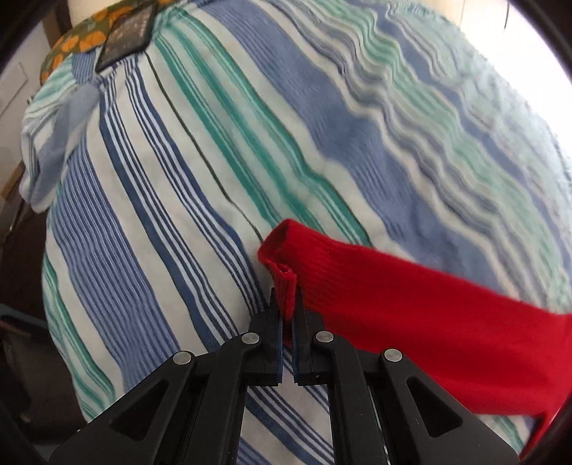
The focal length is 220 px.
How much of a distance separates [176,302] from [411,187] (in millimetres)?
176

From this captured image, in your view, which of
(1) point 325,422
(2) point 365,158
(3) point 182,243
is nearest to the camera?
(1) point 325,422

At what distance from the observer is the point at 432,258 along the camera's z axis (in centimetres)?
12.5

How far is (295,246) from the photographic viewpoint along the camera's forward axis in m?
0.110

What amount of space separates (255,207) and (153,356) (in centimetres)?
10.8

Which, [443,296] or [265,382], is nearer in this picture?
[265,382]

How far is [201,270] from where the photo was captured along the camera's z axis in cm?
11.5

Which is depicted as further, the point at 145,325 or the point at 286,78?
the point at 286,78

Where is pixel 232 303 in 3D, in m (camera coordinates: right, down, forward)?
(-0.026, 0.035, 0.109)

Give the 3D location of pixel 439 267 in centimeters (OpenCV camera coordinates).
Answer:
(10.7, 2.1, 12.2)

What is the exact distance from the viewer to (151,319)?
0.101 meters

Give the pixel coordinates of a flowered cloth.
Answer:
(89,39)

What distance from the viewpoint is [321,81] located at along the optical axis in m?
0.151

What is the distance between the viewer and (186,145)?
0.136m

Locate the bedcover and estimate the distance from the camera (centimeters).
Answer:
(178, 178), 13.2 centimeters

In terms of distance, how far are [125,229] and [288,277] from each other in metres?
0.110

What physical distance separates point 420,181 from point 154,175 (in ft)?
0.650

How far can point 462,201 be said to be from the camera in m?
0.141

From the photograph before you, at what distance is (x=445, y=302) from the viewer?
99 mm
